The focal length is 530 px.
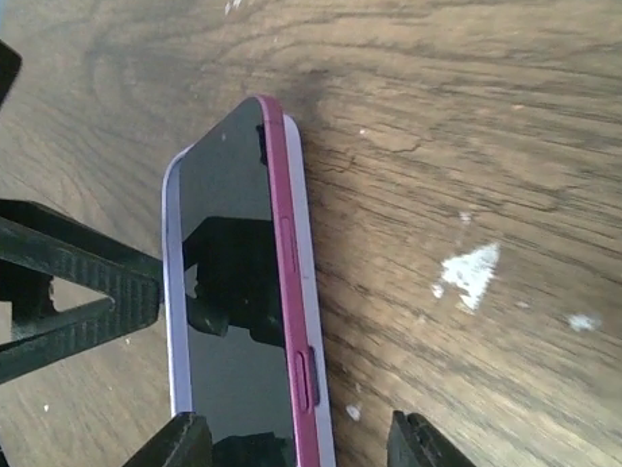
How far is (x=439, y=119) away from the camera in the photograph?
15.8 cm

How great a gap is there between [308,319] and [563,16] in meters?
0.107

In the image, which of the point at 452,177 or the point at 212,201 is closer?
the point at 452,177

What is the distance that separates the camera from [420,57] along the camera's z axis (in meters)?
0.165

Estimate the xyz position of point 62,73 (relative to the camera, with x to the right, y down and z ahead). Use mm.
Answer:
(-170, -109, 356)

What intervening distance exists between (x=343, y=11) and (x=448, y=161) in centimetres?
7.3

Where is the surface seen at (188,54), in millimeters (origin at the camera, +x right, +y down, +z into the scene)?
(-59, -86, 253)

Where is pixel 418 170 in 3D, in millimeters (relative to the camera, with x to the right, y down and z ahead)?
(32, -19, 160)

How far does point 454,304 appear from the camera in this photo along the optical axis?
14.8cm

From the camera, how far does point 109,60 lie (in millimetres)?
309

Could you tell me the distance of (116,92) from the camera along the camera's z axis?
29.9cm

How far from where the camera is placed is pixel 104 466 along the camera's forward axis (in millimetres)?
264

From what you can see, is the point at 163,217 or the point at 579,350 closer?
the point at 579,350

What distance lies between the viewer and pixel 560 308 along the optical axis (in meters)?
0.129

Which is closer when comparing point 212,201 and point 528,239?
point 528,239

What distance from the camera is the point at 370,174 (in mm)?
172

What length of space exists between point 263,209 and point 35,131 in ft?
0.946

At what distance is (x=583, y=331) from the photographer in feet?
0.411

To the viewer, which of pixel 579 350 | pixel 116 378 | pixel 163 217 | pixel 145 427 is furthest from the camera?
pixel 116 378

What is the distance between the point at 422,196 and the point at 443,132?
0.063 feet

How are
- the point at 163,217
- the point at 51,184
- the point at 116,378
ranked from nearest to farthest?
the point at 163,217 < the point at 116,378 < the point at 51,184

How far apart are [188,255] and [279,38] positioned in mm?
93

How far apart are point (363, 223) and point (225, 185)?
0.173 feet
